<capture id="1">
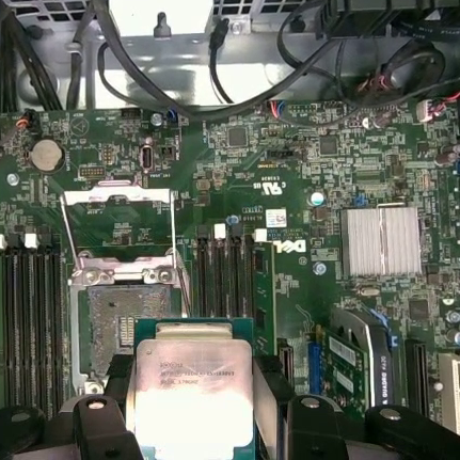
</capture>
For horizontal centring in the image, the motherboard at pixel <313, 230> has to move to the left.
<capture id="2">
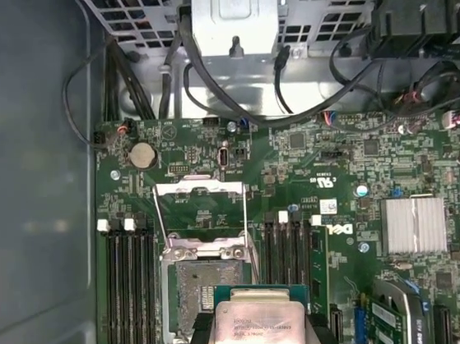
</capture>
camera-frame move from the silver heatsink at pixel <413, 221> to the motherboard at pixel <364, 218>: 34 millimetres left, 2 millimetres up and 10 millimetres forward
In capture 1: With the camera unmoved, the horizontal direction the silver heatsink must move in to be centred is left.
